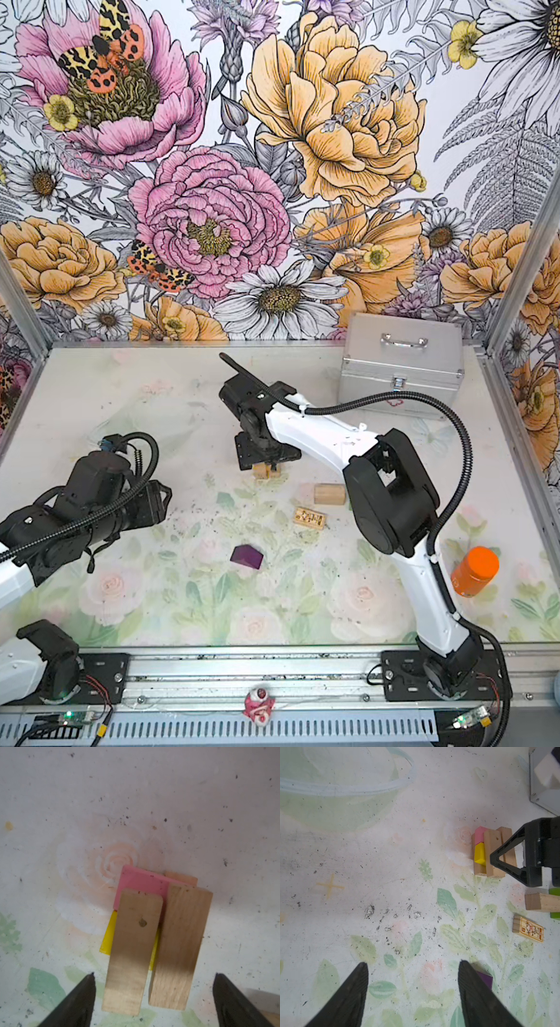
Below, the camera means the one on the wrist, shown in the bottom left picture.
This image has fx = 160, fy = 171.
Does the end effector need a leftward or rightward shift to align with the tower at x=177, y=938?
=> right
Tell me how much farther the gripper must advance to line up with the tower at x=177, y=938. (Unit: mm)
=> 14
